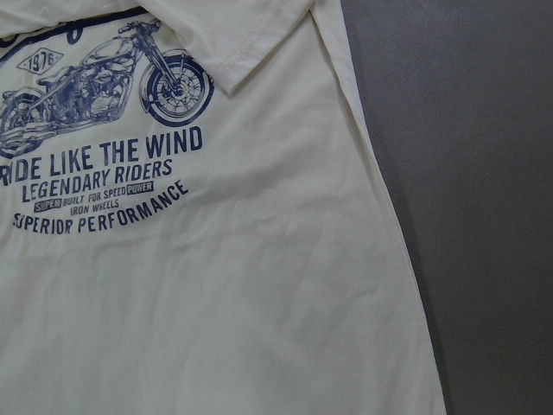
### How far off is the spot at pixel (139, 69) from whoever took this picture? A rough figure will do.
It's roughly 284 mm from the lens.

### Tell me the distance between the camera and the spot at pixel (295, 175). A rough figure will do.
The spot at pixel (295, 175) sits about 255 mm away.

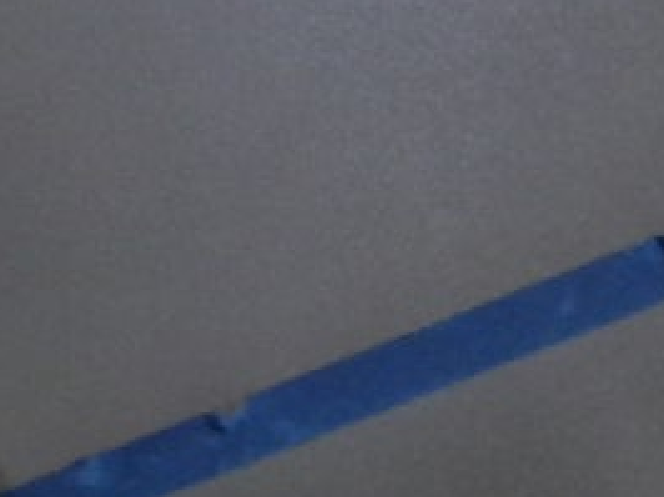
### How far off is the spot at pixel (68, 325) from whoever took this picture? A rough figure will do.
It's roughly 183 mm from the lens.

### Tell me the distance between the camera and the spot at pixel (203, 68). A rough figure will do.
The spot at pixel (203, 68) sits about 196 mm away.

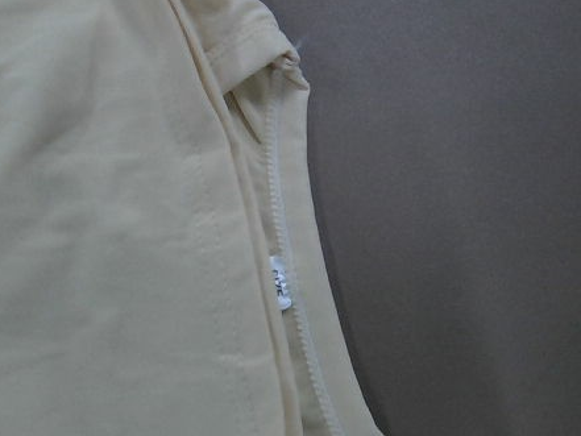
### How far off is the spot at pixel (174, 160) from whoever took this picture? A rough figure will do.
It's roughly 238 mm from the lens.

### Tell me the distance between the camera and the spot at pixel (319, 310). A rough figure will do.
The spot at pixel (319, 310) sits about 225 mm away.

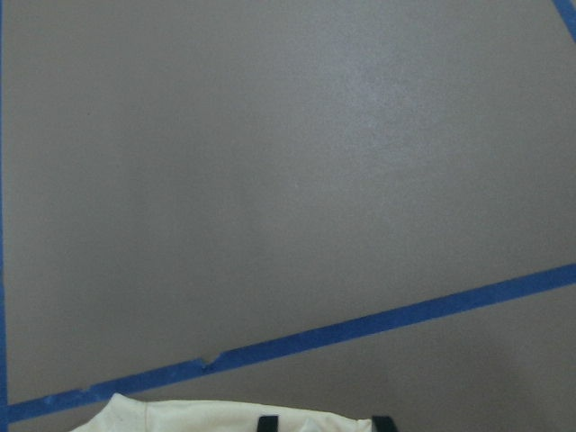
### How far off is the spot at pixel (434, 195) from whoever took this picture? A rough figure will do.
It's roughly 242 mm from the lens.

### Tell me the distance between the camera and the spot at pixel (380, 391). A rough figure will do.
The spot at pixel (380, 391) sits about 217 mm away.

